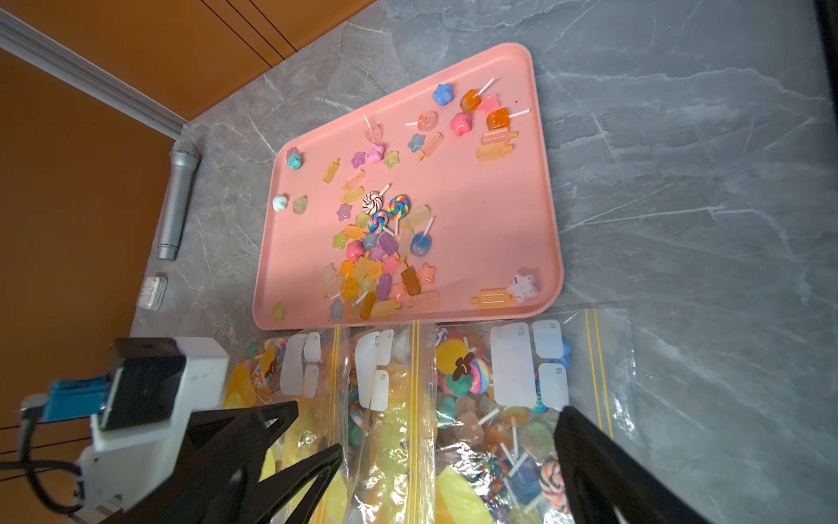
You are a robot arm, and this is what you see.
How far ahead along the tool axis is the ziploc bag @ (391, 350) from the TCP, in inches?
Roughly 4.6 in
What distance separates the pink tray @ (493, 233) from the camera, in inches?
Roughly 10.8 in
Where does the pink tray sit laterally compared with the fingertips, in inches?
Right 3.0 in
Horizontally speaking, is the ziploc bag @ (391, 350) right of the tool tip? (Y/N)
N
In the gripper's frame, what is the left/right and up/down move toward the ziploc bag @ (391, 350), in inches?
Left 0.6 in, down 3.2 in
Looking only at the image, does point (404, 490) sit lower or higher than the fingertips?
Lower
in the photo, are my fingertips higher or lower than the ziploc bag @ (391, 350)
Lower
